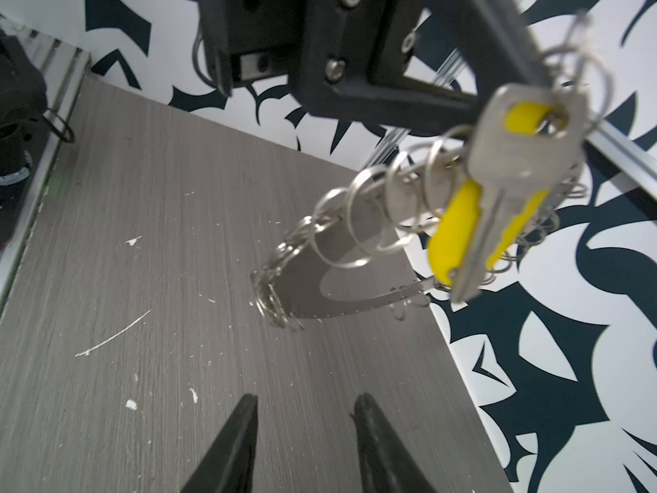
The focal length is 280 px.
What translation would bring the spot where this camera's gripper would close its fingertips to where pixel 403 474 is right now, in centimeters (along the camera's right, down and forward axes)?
(2.4, -0.4, -3.2)

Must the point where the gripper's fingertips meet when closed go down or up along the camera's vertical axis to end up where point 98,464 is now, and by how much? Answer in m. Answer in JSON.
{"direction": "down", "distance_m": 0.134}

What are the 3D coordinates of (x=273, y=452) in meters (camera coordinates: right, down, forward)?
(-0.066, 0.229, 0.320)

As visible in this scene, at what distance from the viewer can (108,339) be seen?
28.5 centimetres

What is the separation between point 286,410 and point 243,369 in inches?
2.98

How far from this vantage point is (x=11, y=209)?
28.8 cm

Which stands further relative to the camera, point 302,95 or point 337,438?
point 337,438

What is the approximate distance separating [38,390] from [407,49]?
38.2 cm

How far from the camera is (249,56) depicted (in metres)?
0.10

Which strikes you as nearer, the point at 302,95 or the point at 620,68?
the point at 302,95

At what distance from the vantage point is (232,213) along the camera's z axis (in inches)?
18.91

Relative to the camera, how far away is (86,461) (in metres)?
0.23

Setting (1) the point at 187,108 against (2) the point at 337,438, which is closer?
(2) the point at 337,438

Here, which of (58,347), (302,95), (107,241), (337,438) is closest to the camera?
(302,95)

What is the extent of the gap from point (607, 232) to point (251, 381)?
0.60m

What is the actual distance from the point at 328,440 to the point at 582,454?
0.43 m

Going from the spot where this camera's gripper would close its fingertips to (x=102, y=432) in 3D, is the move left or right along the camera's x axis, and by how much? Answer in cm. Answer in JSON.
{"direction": "left", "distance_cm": 20.8}

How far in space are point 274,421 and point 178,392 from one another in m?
0.12

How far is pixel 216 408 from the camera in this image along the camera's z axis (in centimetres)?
31.1

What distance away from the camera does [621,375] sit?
0.46 m

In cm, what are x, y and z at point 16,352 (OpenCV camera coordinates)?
(-29.7, 9.4, 24.0)

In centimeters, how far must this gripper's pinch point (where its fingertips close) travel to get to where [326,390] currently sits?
34.1

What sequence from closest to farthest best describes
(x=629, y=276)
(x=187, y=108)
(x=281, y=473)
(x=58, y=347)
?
1. (x=58, y=347)
2. (x=281, y=473)
3. (x=629, y=276)
4. (x=187, y=108)

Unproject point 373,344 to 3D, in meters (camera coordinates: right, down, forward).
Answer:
(0.078, 0.166, 0.504)

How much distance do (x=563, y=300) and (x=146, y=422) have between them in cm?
65.8

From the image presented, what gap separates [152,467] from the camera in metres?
0.25

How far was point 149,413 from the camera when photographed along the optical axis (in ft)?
0.90
